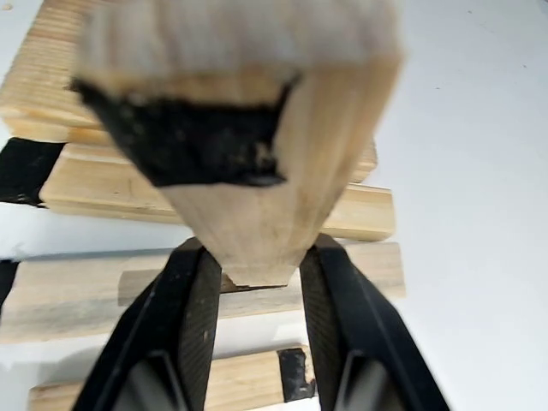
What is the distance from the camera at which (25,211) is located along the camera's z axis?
14.0 cm

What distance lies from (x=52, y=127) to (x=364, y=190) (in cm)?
19.3

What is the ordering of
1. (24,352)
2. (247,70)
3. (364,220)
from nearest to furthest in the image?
(247,70) → (24,352) → (364,220)

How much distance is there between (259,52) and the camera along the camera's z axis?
28 millimetres

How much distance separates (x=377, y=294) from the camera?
0.203 feet

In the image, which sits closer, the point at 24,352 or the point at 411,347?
the point at 411,347

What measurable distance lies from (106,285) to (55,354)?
0.039 metres

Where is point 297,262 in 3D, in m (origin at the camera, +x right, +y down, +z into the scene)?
(0.009, 0.014, 0.083)

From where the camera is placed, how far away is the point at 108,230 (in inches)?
5.71

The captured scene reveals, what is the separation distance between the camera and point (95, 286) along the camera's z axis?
12.6 cm

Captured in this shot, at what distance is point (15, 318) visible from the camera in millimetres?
114

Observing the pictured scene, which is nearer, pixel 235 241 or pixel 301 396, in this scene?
pixel 235 241

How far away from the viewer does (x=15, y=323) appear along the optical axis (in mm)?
113

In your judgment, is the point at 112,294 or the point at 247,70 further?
the point at 112,294

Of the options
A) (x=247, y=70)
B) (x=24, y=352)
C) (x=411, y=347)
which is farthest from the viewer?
(x=24, y=352)

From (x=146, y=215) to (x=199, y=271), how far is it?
0.092 metres

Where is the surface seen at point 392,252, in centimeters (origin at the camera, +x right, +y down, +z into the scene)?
(8.3, 2.1, 17.5)

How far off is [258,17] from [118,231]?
5.75 inches

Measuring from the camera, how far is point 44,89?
14.8 centimetres

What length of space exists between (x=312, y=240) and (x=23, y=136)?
18.2cm

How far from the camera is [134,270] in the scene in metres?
0.132

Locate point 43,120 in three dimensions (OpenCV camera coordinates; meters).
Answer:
(-0.126, -0.056, 0.145)
